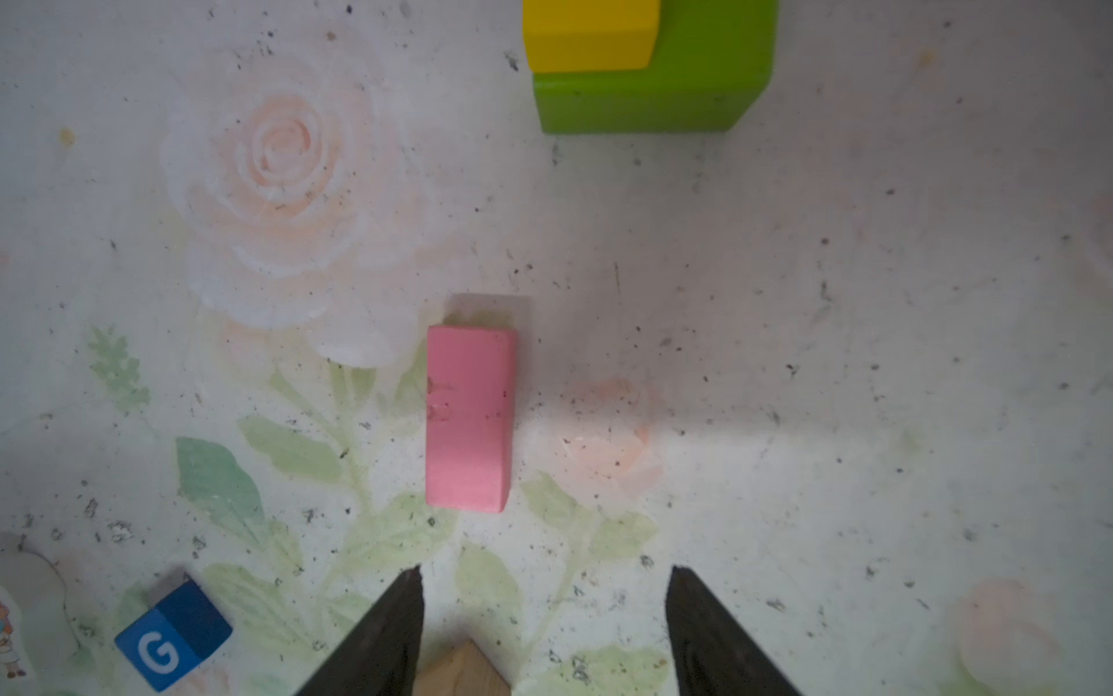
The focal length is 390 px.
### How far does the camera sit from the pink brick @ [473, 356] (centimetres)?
13.1 cm.

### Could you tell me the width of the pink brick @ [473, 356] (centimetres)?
3.0 cm.

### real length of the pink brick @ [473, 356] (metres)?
0.060 m.

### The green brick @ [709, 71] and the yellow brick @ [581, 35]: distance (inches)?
1.4 in.

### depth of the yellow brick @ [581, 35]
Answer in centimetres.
8.6 cm.

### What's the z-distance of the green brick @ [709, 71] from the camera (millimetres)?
97 mm.

